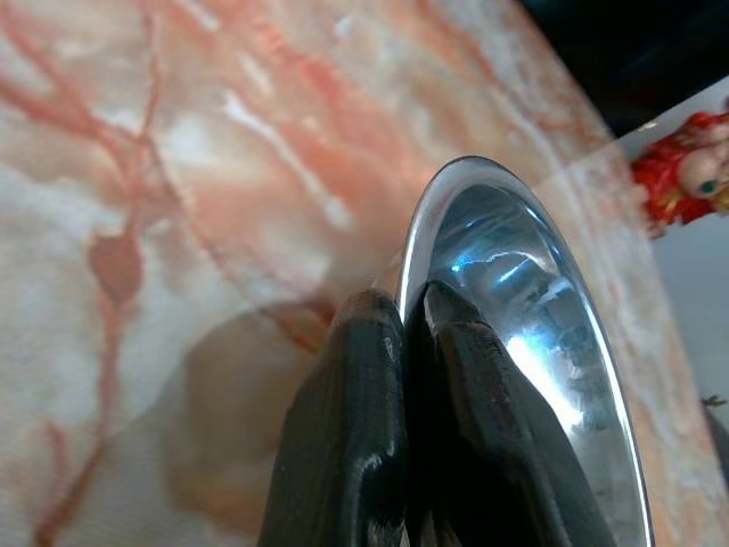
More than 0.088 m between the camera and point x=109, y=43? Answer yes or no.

Yes

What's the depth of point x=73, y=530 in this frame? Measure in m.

Estimated at 0.094 m.

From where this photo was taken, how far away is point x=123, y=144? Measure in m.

Roughly 0.143 m.

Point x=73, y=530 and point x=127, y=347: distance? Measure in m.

About 0.041 m apart.

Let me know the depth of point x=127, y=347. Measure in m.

Looks like 0.117 m.

